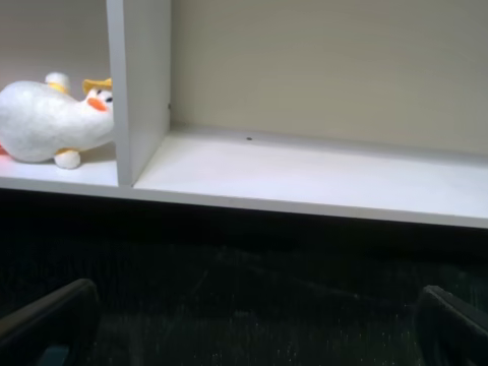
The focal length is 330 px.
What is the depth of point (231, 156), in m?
0.388
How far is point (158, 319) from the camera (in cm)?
29.1
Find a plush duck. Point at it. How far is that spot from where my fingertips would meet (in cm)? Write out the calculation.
Where the fingertips would meet: at (258, 304), depth ~ 9.7 cm
Plush duck: at (52, 126), depth ~ 29.1 cm
Forward = object depth - fingertip depth = 29.1 - 9.7 = 19.4 cm
Right of the fingertips ~ -18.1 cm
Down from the fingertips ~ -8.7 cm
Straight-line distance = sqrt(forward**2 + right**2 + down**2) = sqrt(19.4**2 + (-18.1)**2 + (-8.7)**2) = 27.9 cm
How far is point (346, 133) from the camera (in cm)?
48.2
